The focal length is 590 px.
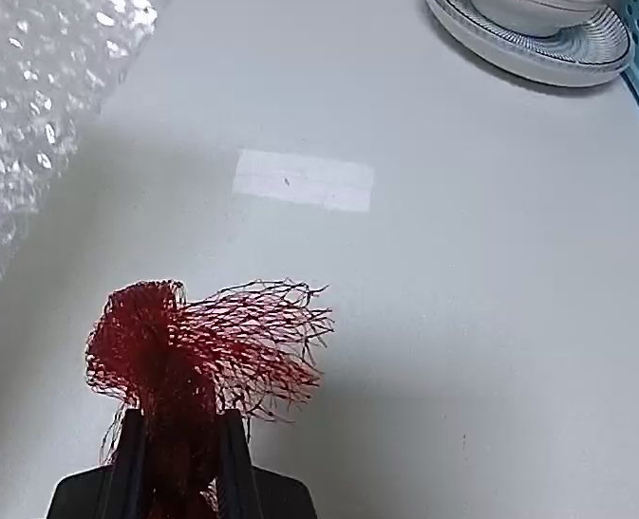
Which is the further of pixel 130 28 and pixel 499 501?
pixel 499 501

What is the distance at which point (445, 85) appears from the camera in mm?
427

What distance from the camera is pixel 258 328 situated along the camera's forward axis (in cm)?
12.0

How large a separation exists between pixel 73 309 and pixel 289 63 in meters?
0.25

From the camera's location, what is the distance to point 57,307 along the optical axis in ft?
0.96

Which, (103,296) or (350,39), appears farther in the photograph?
(350,39)

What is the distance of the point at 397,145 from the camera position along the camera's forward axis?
38.4 cm

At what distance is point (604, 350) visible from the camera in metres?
0.31

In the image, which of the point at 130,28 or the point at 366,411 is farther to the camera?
the point at 366,411

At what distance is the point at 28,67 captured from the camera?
15.7 cm

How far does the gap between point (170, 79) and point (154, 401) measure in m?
0.35

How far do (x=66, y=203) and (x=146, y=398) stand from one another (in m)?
0.26

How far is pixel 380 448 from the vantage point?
26.8cm

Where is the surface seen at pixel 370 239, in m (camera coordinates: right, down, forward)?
(0.030, -0.011, 0.337)

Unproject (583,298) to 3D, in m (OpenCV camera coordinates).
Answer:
(0.161, 0.021, 0.329)

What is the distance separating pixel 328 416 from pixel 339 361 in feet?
0.10

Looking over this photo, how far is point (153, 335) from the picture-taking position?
0.11 metres

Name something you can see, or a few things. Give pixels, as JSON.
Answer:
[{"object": "bunched red mesh net", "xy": [201, 352]}]
